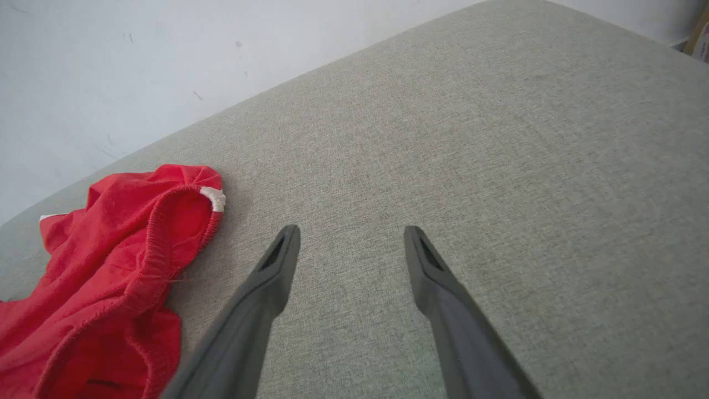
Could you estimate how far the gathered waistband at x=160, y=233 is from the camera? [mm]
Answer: About 180 mm from the camera.
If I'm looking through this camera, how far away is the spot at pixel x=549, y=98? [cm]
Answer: Around 20.4 cm.
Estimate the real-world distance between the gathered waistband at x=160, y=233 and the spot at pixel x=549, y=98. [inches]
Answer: approx 11.7 in
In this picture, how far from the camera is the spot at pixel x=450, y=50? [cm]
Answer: It's roughly 29.1 cm from the lens.
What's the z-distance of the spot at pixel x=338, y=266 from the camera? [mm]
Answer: Somewhere near 170 mm.
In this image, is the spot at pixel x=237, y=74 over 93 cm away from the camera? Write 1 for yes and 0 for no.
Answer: 0
